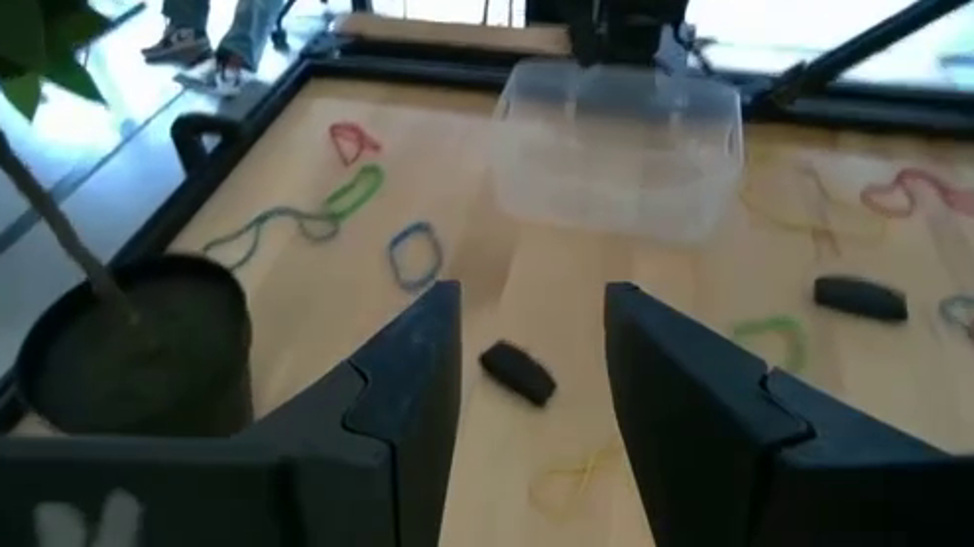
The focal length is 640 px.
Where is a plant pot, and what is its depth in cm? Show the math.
Position in the image: (146, 378)
Endpoints: (22, 345), (248, 345)
Size in the image = 248 - 22 = 226 px
Actual size ≈ 12.4 cm
Depth = focal length · actual size / size in the image = 640 · 12.4 / 226 = 35.1 cm
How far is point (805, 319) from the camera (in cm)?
45.4
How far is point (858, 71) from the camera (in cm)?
66.9
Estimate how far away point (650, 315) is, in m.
0.089
